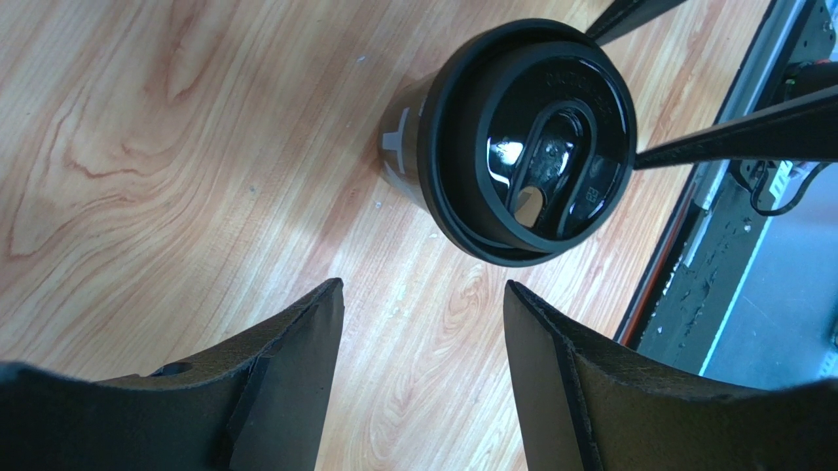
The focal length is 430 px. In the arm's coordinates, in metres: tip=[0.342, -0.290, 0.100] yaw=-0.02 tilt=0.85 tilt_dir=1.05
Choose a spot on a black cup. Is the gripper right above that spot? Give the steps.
Black cup: pixel (507, 133)
Going straight down, the gripper lands at: (344, 251)
Error right in the image ≈ 0.022 m
Error up in the image ≈ 0.054 m
Image right, in the arm's axes = (cos(yaw), sin(yaw)) = (cos(-0.02), sin(-0.02)) = (1.000, -0.020)
Image up, in the arm's axes = (-sin(yaw), cos(yaw)) = (0.020, 1.000)
Move = error right * image right + error up * image up = 0.022 * (1.000, -0.020) + 0.054 * (0.020, 1.000) = (0.023, 0.054) m
Target = tip + move = (0.342, -0.290) + (0.023, 0.054) = (0.365, -0.236) m
Distance to move = sqrt(0.023^2 + 0.054^2) = 0.059 m
Lined up (within 0.02 m)? 0.059 >= 0.02, so no
